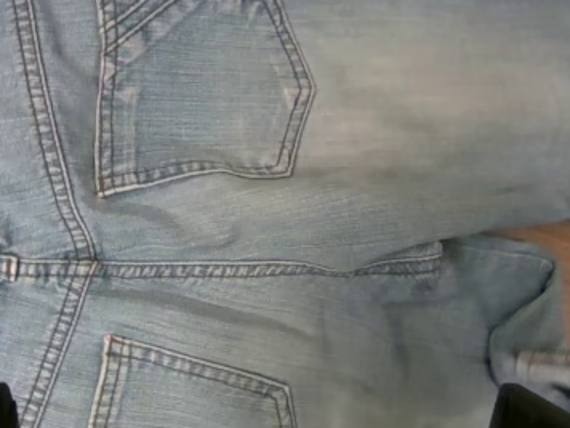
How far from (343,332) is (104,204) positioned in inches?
6.40

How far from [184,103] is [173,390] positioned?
0.543ft

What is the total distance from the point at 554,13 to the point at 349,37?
0.16 meters

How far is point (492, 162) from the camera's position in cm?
35.8

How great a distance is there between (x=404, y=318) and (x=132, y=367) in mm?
171

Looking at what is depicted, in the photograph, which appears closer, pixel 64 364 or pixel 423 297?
pixel 64 364

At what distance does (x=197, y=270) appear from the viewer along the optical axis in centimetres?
30.0

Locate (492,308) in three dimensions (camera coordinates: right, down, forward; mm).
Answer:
(139, 64, 355)

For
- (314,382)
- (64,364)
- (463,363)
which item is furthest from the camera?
(463,363)

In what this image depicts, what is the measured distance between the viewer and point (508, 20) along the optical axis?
0.36 metres

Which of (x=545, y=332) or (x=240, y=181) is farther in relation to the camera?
(x=545, y=332)

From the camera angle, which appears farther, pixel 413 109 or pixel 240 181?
pixel 413 109

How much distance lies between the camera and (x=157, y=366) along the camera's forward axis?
291 mm

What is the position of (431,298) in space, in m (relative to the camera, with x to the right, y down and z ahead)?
(0.095, 0.055, 0.342)

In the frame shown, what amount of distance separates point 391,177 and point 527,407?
0.846ft

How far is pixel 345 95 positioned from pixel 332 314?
0.448 ft

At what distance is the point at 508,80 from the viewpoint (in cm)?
36.3

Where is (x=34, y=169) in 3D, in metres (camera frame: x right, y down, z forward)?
(-0.136, -0.024, 0.276)

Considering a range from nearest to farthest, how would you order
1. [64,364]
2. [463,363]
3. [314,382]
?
[64,364] → [314,382] → [463,363]

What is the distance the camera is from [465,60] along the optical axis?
0.35m

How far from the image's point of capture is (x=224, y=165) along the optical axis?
30.6cm

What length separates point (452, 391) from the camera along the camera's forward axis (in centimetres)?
34.5

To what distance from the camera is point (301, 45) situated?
0.32 meters
